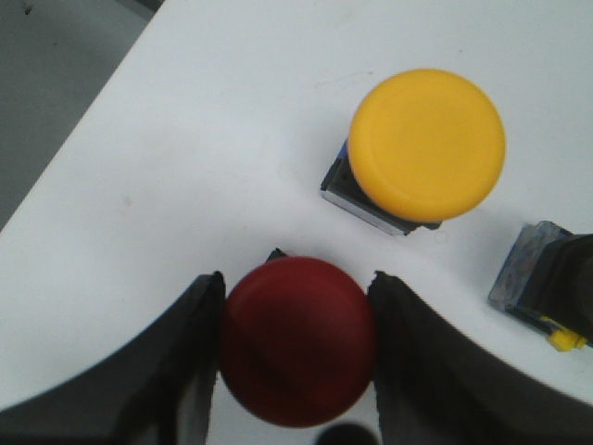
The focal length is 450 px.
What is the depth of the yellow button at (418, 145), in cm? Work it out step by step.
Real size ~ 3.8 cm
Endpoints: (348, 145), (504, 145)
Size in pixels = 504 - 348 = 156 px
Depth = focal length * real size / size in pixels = 450 * 3.8 / 156 = 11.0 cm
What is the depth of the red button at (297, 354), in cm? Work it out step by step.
Real size ~ 3.8 cm
Endpoints: (292, 426), (304, 257)
Size in pixels = sqrt((304 - 292)**2 + (426 - 257)**2) = 169 px
Depth = focal length * real size / size in pixels = 450 * 3.8 / 169 = 10.1 cm
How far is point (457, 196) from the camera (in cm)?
10.9
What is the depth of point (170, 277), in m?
0.181
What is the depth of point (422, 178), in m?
0.110
